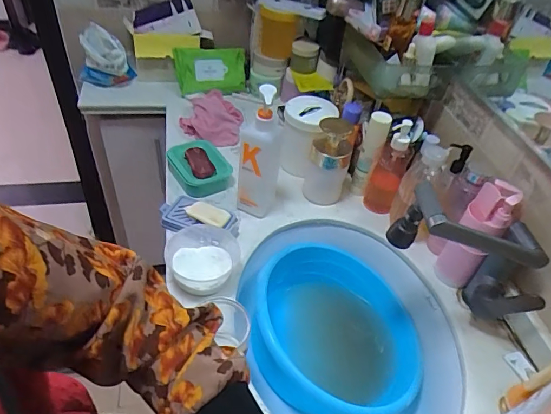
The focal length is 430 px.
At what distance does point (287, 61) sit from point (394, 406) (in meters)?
0.81

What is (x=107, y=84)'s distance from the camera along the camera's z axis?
1055 millimetres

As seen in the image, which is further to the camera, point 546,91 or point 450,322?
point 546,91

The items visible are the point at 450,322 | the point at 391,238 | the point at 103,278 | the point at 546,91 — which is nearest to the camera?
the point at 103,278

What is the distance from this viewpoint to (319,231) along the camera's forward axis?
0.87 meters

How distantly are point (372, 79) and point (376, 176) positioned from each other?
19.0 cm

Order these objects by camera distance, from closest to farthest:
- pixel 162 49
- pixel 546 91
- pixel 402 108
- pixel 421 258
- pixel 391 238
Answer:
pixel 391 238 → pixel 421 258 → pixel 402 108 → pixel 162 49 → pixel 546 91

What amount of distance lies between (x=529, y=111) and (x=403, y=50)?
369 mm

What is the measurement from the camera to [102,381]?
1.109 feet

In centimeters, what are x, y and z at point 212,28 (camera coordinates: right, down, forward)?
(-17.1, -48.3, 116.1)

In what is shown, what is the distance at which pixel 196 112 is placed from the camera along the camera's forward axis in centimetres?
99.5

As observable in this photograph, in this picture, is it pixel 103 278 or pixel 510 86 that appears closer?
pixel 103 278

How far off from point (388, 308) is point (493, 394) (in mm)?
235

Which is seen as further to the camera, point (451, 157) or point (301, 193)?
point (301, 193)

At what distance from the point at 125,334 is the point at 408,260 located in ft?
2.01

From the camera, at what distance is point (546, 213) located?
2.033 feet

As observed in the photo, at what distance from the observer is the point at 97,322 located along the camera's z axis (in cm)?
30.5

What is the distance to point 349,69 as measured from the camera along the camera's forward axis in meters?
1.03

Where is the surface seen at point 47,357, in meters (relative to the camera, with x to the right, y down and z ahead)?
(-0.163, 0.108, 0.307)

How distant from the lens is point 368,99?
0.98 metres

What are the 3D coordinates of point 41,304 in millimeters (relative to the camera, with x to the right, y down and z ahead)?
(-143, 60, 263)

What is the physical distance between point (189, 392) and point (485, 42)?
0.79 m

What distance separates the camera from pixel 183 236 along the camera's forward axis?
2.461ft
